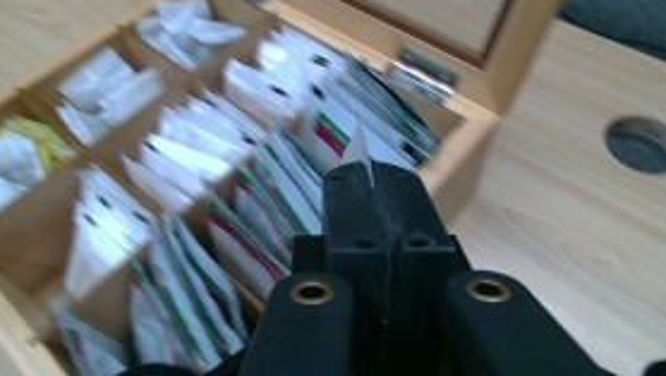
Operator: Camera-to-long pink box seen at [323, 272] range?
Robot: long pink box not visible
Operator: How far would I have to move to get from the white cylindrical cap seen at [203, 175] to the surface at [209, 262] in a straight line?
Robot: not in this picture
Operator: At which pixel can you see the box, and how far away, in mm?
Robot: [470, 137], 259 mm
